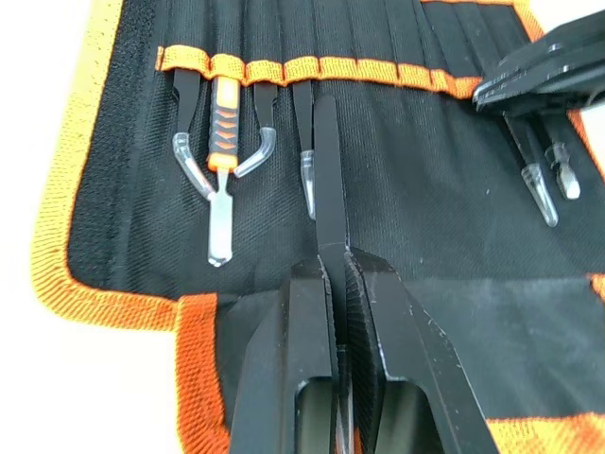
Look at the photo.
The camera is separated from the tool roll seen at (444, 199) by 14.5 centimetres.
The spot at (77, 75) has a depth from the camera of 13.4 centimetres.
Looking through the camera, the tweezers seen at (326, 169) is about 12.6 centimetres away.
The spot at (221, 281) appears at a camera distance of 11.7 centimetres.
